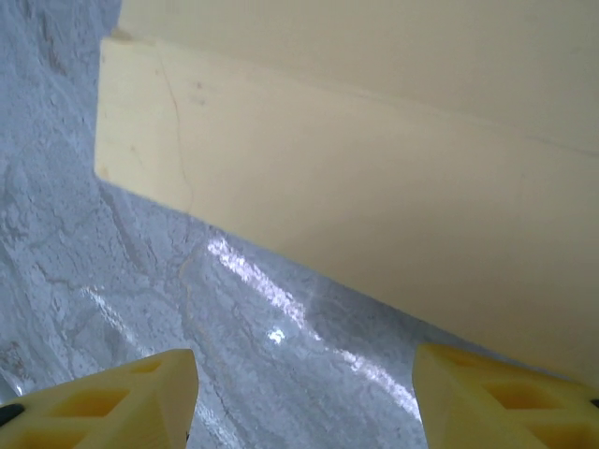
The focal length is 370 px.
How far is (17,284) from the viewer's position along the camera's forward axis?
195 mm

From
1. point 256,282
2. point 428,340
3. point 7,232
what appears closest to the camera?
point 428,340

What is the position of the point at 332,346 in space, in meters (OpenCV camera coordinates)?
(0.011, 0.043, 0.128)

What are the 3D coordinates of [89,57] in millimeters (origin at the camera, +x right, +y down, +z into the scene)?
(-97, -77, 165)

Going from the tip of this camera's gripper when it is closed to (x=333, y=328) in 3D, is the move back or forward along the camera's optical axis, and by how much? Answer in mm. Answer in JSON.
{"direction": "forward", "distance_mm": 34}

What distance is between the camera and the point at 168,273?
0.154m

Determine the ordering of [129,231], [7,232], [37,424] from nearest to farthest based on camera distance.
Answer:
1. [37,424]
2. [129,231]
3. [7,232]

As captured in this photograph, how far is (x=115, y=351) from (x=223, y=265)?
74 mm

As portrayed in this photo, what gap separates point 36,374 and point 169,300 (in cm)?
10.4

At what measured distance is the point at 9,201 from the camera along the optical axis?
19.3 centimetres

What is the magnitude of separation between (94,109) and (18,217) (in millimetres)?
77

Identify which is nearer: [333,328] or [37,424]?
[37,424]

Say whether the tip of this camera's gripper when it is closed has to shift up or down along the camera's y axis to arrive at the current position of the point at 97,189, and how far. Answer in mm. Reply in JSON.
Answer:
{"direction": "up", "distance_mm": 52}

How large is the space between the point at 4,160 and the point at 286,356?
184 mm

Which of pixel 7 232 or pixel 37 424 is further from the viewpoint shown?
pixel 7 232

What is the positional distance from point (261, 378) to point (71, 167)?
13.3 centimetres

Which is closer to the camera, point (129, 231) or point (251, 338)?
point (251, 338)

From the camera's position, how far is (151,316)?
159 mm

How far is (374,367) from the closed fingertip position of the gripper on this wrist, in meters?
0.040

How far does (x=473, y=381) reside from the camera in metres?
0.071

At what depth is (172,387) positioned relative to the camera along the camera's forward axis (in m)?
0.080

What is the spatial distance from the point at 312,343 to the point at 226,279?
0.135ft

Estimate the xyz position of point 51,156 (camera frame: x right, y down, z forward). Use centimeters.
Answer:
(-12.3, -3.4, 17.9)

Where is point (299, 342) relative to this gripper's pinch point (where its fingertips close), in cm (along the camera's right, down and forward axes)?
(-0.2, 0.8, 4.0)

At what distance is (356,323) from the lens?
0.408 ft

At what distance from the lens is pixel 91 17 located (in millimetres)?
164

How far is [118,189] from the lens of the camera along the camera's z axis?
163 millimetres
